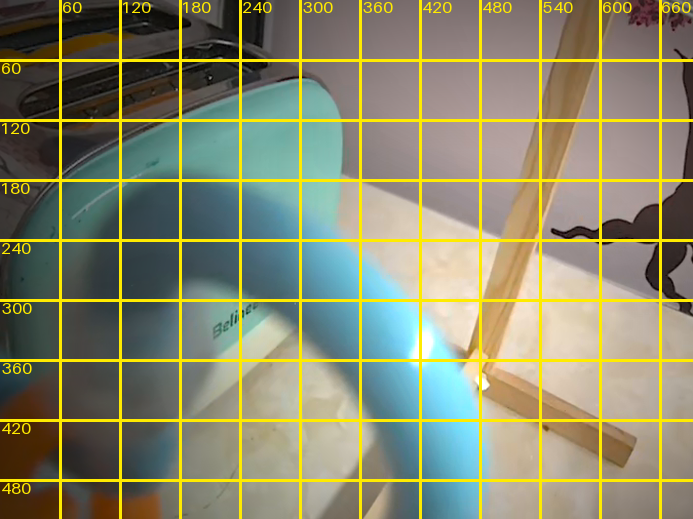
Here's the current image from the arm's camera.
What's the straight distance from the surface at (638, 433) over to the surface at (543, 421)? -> Roughly 9.0 cm.
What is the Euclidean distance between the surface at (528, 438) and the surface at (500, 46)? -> Roughly 39.1 cm.
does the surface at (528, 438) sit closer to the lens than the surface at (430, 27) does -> Yes.
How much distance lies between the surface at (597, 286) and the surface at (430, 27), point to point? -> Roughly 31.2 cm.
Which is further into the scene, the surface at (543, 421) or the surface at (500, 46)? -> The surface at (500, 46).
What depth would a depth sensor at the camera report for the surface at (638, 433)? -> Roughly 53.9 cm.
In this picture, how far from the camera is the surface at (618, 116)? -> Roughly 68.4 cm.
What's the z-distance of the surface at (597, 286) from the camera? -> Roughly 70.2 cm.
